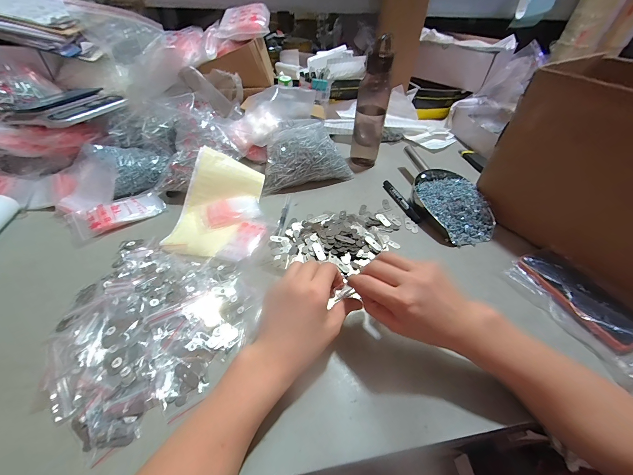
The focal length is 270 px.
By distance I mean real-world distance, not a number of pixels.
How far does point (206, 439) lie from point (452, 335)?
242 millimetres

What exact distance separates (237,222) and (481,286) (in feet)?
1.34

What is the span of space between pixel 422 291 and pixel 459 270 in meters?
0.22

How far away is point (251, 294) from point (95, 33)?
0.71 metres

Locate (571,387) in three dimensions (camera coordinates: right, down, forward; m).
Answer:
(0.242, 0.142, 0.256)

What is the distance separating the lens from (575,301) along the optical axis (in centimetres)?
37.0

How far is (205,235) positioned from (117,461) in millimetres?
292

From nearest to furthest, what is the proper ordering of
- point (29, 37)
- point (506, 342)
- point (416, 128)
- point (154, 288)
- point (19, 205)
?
point (506, 342), point (154, 288), point (19, 205), point (29, 37), point (416, 128)

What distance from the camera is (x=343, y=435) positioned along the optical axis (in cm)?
27.5

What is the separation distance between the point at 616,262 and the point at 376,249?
1.307ft

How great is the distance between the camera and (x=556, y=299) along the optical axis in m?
0.38

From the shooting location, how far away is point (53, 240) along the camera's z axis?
448 millimetres

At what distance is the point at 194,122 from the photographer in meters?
0.57

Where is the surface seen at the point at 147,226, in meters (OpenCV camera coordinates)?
(-0.295, -0.019, 0.469)

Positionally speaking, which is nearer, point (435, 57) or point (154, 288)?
point (154, 288)

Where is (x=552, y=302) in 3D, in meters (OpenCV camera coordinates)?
(0.333, 0.092, 0.380)

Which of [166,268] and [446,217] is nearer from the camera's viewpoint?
[166,268]

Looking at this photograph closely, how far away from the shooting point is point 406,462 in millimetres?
374

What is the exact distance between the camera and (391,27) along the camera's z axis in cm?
76.3

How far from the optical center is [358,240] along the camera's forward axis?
0.45 meters

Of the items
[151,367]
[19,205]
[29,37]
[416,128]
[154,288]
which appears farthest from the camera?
[416,128]

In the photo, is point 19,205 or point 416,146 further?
point 416,146

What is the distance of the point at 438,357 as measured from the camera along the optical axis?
32.5cm
